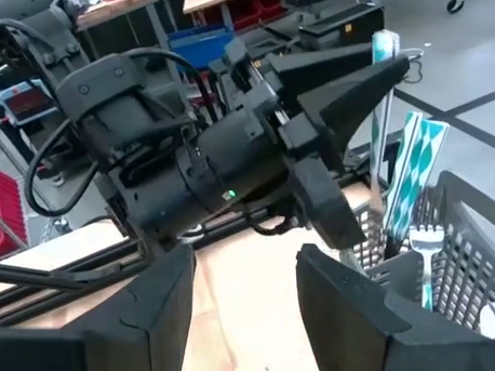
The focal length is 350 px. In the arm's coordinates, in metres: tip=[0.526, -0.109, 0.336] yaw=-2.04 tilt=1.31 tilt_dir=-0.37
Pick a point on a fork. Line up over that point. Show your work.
Fork: pixel (427, 254)
Going straight down, the gripper lands: below the picture
Error right in the picture ≈ 0.127 m
Error up in the picture ≈ 0.155 m
Picture right, in the arm's axes = (cos(yaw), sin(yaw)) = (cos(-2.04), sin(-2.04)) = (-0.452, -0.892)
Picture up, in the arm's axes = (-sin(yaw), cos(yaw)) = (0.892, -0.452)
Move = error right · picture right + error up · picture up = 0.127 · (-0.452, -0.892) + 0.155 · (0.892, -0.452) = (0.081, -0.183) m
New position = tip + move = (0.526, -0.109) + (0.081, -0.183) = (0.607, -0.292) m
Length of the move = √(0.081² + (-0.183)²) = 0.200 m
Lined up to begin with (within 0.02 m)? 0.200 ≥ 0.02, so no
